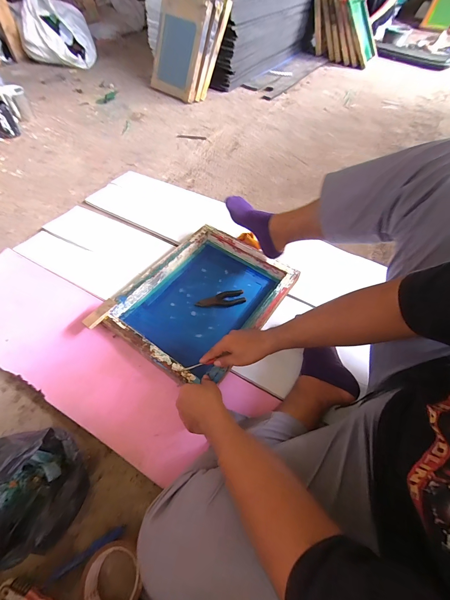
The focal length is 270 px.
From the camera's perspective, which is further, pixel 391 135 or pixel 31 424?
pixel 391 135

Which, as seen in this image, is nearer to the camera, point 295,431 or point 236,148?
point 295,431

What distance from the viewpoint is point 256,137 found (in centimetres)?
134.5

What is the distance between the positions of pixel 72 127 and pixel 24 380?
1295 millimetres

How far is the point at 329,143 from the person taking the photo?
1309 mm

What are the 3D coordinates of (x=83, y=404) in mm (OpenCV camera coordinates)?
(-313, 231, 592)

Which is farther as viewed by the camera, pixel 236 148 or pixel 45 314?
pixel 236 148

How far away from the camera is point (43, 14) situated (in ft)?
5.040

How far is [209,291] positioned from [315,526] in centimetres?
58.8

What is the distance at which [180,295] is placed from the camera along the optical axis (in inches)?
30.91

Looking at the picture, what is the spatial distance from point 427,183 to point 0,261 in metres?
1.067

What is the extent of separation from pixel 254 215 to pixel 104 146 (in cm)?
93.7

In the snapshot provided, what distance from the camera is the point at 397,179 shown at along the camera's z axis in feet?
1.426

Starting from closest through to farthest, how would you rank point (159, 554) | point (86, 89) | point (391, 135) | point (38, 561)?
point (159, 554) → point (38, 561) → point (391, 135) → point (86, 89)

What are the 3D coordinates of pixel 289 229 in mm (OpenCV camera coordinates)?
(155, -171, 645)

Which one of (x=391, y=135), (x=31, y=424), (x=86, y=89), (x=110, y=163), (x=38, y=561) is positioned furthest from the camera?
(x=86, y=89)

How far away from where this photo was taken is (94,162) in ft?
3.829

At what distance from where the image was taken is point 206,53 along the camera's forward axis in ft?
4.527

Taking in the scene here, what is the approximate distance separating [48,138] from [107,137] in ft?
0.855

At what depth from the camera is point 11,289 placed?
2.513 ft

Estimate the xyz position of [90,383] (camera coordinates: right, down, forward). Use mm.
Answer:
(-312, 194, 619)

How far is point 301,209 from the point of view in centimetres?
62.7

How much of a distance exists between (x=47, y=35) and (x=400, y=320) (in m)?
2.376
